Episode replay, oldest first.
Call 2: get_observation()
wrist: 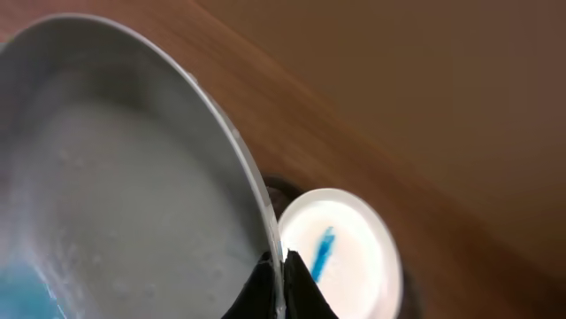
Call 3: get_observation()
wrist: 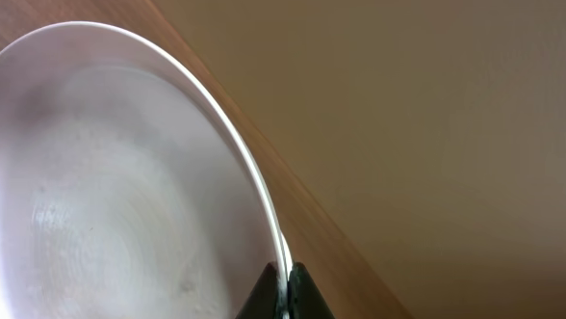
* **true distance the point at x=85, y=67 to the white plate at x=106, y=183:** 4.6 centimetres
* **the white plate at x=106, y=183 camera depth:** 12.9 centimetres
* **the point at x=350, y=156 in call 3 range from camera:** 54.4 centimetres
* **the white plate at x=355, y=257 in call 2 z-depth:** 37.9 centimetres
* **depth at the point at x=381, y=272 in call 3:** 69.9 centimetres
